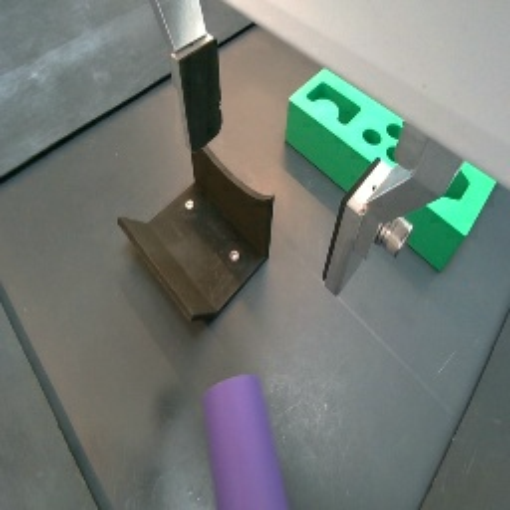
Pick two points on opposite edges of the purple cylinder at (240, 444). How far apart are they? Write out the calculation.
True size ~ 4.6 cm
Opposite edges: (210, 449), (271, 441)
Apparent size = sqrt((271 - 210)**2 + (449 - 441)**2) = 62 px
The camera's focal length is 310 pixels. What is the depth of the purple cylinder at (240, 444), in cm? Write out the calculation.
Depth = focal length * true size / apparent size = 310 * 4.6 / 62 = 23.0 cm
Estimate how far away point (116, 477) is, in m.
0.249
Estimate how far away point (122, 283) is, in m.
0.326
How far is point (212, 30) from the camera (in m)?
0.518
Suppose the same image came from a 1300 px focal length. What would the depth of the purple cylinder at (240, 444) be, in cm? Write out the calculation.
Depth = focal length * true size / apparent size = 1300 * 4.6 / 62 = 96.5 cm
